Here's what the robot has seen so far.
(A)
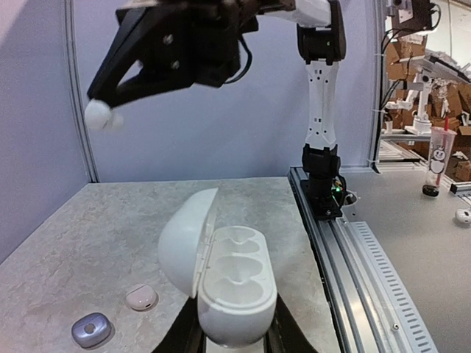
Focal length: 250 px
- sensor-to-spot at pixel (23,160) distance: 52 cm
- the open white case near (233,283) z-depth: 7 cm
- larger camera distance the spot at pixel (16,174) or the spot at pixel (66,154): The spot at pixel (66,154)
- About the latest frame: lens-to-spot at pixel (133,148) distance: 83 cm
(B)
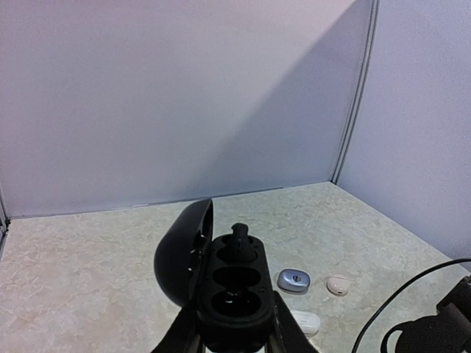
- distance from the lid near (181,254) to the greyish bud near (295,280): 43 cm
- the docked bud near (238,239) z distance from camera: 9 cm
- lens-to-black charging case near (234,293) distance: 7 cm
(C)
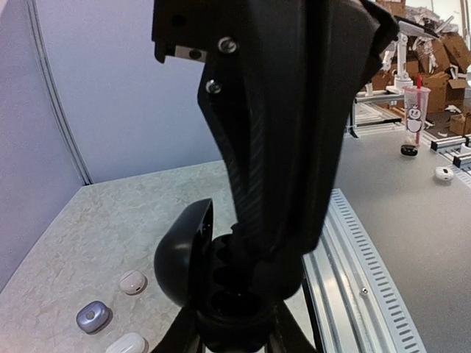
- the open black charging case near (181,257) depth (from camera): 6 cm
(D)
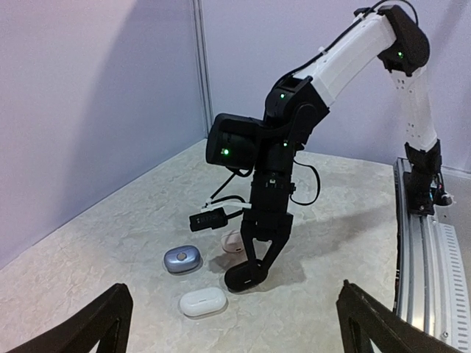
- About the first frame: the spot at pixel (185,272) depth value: 7 cm
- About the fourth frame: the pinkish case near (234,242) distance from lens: 44 cm
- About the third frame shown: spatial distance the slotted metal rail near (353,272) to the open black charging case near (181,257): 37 cm
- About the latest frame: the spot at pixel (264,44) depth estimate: 77 cm
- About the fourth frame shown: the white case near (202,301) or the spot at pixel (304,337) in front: The spot at pixel (304,337)
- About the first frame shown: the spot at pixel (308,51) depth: 45 cm
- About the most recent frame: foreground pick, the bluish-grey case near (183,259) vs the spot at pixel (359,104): The bluish-grey case near (183,259)
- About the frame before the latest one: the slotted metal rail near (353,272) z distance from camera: 34 cm
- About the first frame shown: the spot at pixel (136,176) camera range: 87 cm
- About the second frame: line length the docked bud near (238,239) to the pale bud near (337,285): 44 cm
